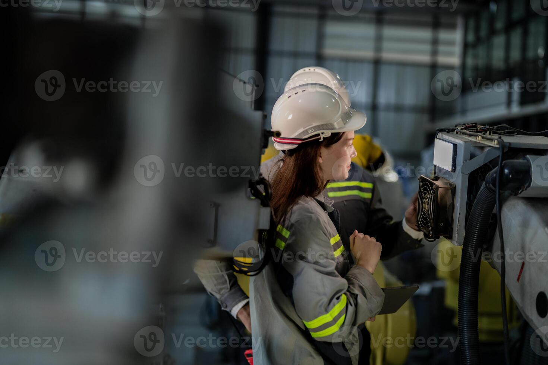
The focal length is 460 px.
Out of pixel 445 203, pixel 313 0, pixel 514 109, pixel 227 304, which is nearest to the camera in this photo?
pixel 445 203

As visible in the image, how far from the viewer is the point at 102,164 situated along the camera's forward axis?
130 cm

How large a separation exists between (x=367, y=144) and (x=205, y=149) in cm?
186

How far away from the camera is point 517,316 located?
332 centimetres

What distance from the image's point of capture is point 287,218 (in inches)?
59.7

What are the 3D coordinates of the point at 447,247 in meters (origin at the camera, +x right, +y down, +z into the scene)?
(1.37, 0.51, 3.62)

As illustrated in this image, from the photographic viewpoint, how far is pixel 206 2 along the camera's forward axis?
4.41 ft

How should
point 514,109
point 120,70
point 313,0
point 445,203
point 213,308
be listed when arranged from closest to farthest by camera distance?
1. point 120,70
2. point 445,203
3. point 213,308
4. point 514,109
5. point 313,0

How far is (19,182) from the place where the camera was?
1.35 metres

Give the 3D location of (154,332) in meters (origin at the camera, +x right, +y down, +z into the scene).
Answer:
(-0.37, 0.47, 1.43)

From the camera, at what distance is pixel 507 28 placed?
35.8ft

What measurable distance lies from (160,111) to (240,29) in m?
10.9

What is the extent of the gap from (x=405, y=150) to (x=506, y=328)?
12.3 metres

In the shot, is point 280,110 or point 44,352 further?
point 280,110

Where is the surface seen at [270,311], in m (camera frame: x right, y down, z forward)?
(-0.01, 0.43, 1.54)

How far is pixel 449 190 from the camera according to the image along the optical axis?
1.56 m

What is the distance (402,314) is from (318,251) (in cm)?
178

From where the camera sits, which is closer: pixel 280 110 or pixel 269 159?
pixel 280 110

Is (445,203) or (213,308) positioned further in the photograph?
(213,308)

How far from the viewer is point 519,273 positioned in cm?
136

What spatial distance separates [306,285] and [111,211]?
0.61 m

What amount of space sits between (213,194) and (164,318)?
1.41 feet

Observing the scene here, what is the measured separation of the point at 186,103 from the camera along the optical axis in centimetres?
133
